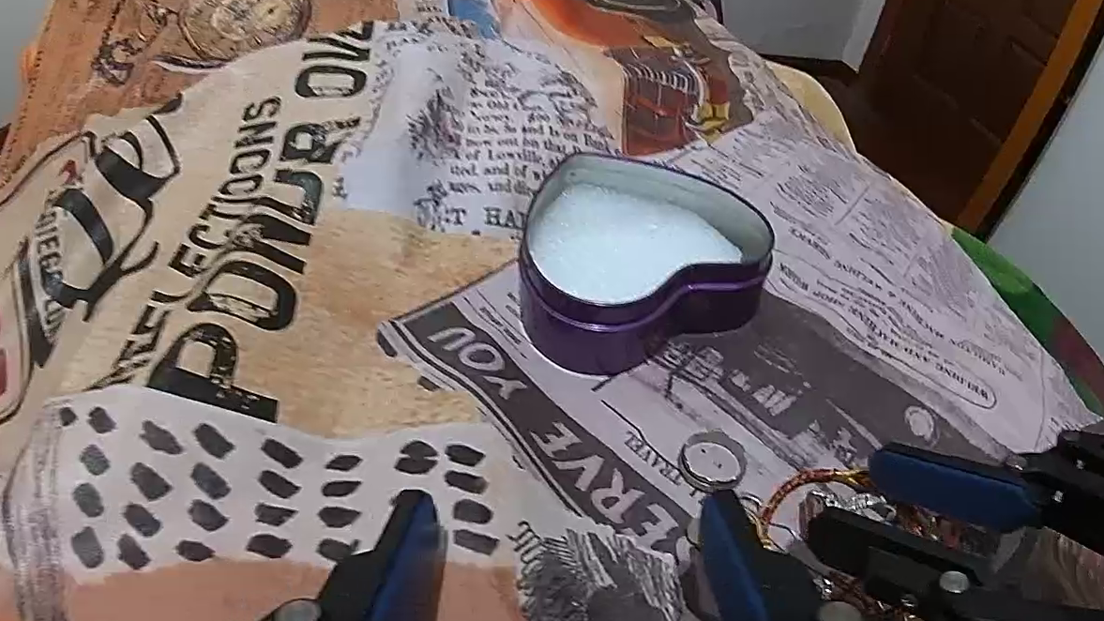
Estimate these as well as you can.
width of the heart-shaped purple tin at [597, 340] in scene = 93 millimeters
the printed bed cover at [227, 318] → the heart-shaped purple tin at [597, 340] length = 121 millimeters
